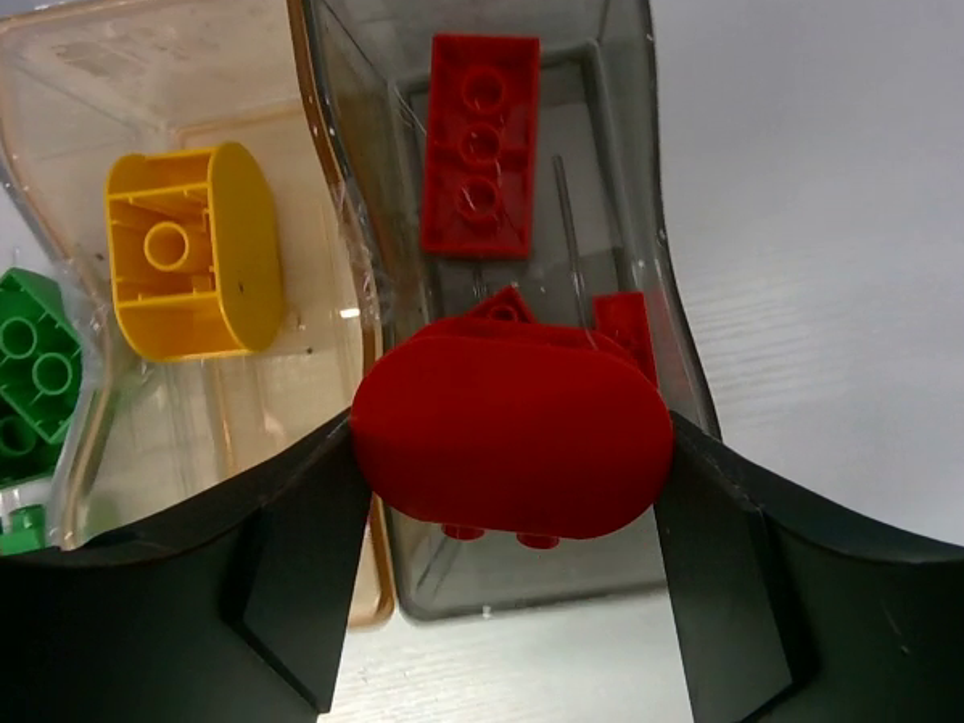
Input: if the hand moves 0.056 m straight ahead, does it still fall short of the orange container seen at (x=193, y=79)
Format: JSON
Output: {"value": true}
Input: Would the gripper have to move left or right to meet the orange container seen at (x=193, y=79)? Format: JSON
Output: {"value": "left"}
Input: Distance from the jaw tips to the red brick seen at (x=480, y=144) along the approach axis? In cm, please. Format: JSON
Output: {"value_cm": 7.9}
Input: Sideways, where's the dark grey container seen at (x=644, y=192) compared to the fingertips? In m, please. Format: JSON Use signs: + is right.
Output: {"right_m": 0.043}
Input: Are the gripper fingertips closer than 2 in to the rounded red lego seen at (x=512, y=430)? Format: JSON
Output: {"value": true}
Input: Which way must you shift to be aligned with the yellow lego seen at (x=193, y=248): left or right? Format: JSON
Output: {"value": "left"}
